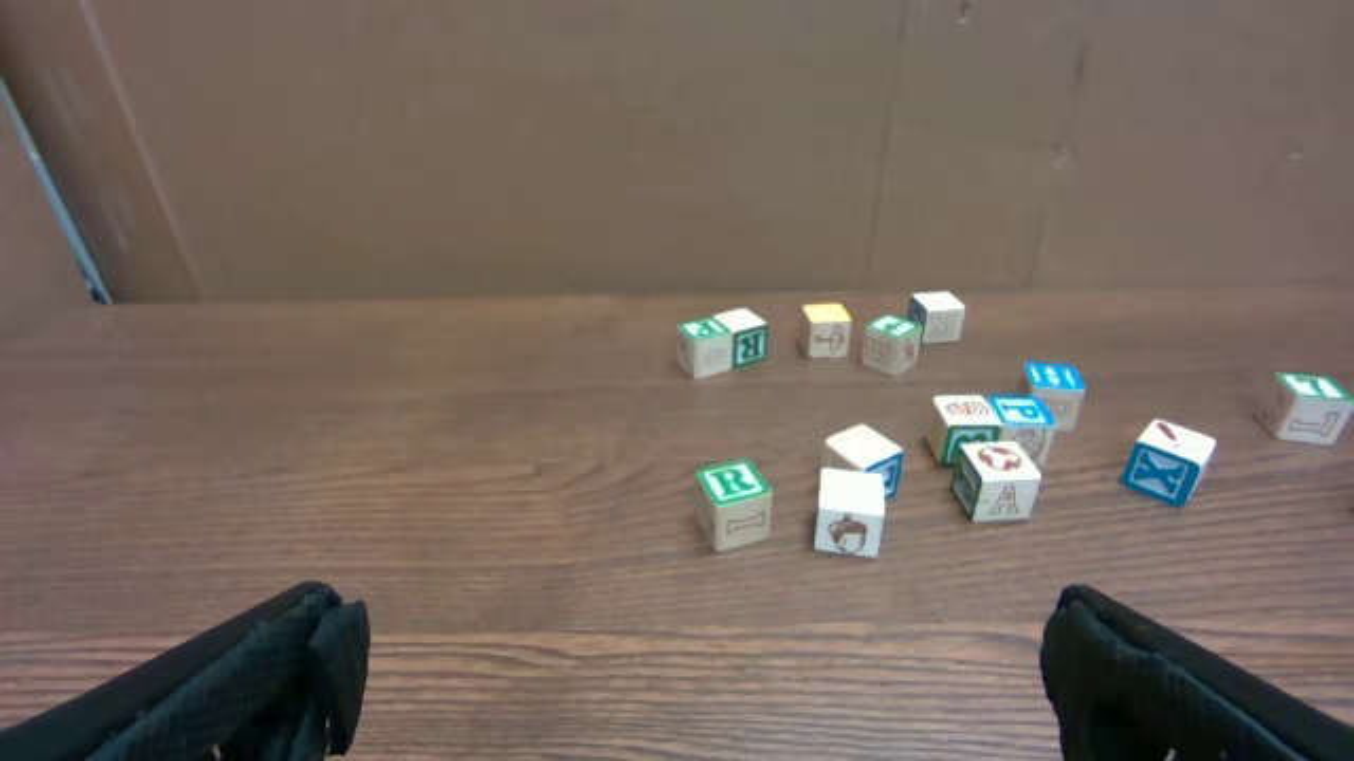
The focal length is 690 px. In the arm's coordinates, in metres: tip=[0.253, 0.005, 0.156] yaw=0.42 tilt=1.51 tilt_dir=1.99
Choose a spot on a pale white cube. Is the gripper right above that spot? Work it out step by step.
Pale white cube: at (849, 535)
Going straight down, the gripper lands: below the image
Error right in the image ≈ 0.081 m
Error up in the image ≈ 0.182 m
Image right, in the arm's axes = (cos(yaw), sin(yaw)) = (cos(0.42), sin(0.42)) = (0.913, 0.408)
Image up, in the arm's axes = (-sin(yaw), cos(yaw)) = (-0.408, 0.913)
Move = error right * image right + error up * image up = 0.081 * (0.913, 0.408) + 0.182 * (-0.408, 0.913) = (0.000, 0.199) m
Goal = tip + move = (0.253, 0.005) + (0.000, 0.199) = (0.253, 0.204) m
Distance to move = sqrt(0.000^2 + 0.199^2) = 0.199 m
Lined up (within 0.02 m)? 0.199 >= 0.02, so no
